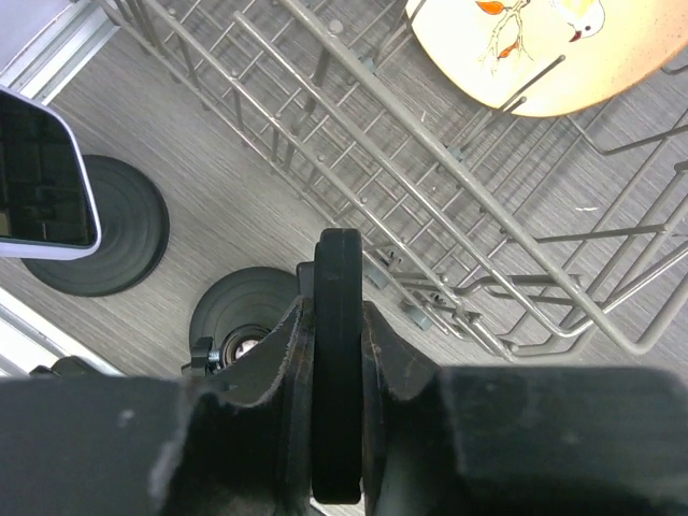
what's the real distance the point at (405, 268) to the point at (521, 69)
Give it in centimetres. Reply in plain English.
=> Around 18 cm, point to point.
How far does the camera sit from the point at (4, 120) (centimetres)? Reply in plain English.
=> 17 cm.
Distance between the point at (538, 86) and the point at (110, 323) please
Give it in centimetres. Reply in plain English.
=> They're about 38 cm apart.
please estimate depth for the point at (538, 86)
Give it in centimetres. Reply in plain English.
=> The camera is 32 cm from the point at (538, 86).
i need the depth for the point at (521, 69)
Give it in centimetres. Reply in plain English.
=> That's 32 cm.
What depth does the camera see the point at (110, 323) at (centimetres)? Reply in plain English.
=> Roughly 33 cm.
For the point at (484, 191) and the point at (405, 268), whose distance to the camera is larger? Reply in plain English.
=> Probably the point at (405, 268).
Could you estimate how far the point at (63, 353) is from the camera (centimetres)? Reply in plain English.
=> 33 cm, roughly.
